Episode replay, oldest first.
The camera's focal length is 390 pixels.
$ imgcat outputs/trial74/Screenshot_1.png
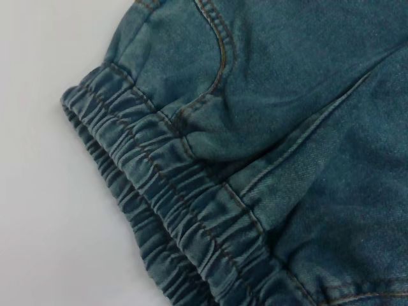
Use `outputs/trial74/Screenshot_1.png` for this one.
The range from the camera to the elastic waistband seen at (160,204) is 23.9 cm.
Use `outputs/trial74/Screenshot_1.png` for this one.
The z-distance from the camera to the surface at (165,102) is 26.1 cm.
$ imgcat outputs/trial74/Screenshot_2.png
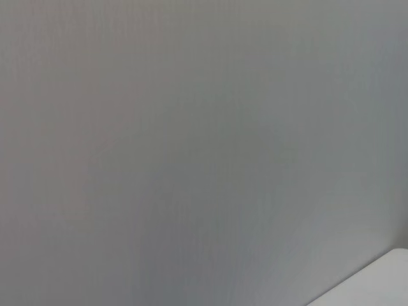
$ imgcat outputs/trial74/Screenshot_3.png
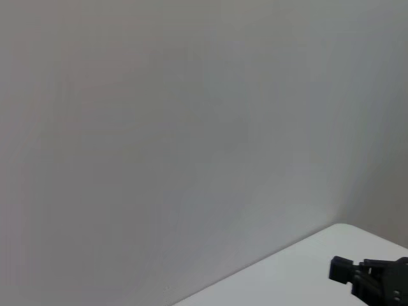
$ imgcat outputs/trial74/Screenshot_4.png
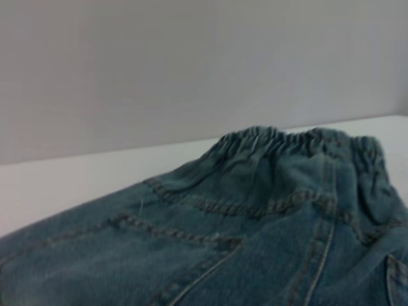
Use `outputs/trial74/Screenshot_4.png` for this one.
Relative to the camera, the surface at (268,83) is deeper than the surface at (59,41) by 13.8 cm.
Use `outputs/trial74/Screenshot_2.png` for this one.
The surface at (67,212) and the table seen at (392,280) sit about 55.0 cm from each other.
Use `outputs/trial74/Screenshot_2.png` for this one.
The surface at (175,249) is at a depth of 42.4 cm.
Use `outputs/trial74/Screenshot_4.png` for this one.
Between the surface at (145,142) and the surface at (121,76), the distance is 8.3 cm.
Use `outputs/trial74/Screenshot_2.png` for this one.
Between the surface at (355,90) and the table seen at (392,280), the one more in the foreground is the surface at (355,90).
